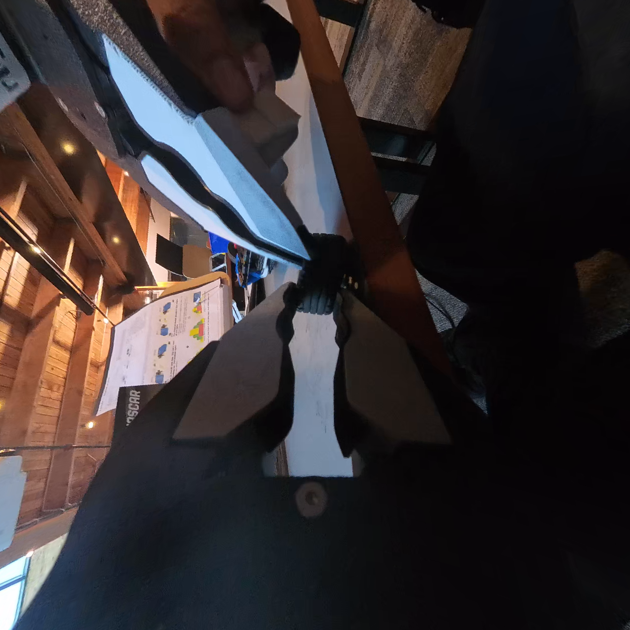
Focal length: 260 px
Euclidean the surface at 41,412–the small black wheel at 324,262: 604.5 cm
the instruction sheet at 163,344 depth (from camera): 70.9 cm
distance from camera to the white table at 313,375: 21.8 cm
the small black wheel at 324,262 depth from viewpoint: 12.6 cm
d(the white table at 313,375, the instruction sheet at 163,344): 63.7 cm
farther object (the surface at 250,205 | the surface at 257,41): The surface at 257,41
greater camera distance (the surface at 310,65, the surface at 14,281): The surface at 14,281
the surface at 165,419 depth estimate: 6.8 cm
